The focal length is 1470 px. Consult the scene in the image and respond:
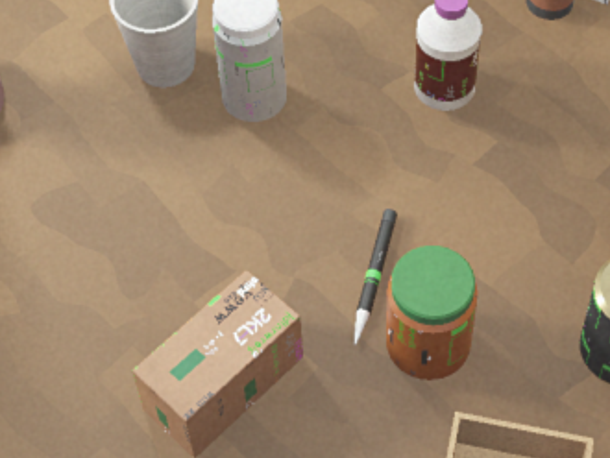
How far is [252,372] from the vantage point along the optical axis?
1.22 metres

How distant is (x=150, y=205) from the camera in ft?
4.51

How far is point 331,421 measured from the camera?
1257 mm

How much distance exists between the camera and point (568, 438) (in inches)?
46.63

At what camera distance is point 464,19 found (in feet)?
4.38

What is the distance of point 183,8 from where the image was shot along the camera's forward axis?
1423 millimetres

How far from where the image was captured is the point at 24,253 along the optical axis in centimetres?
135.3
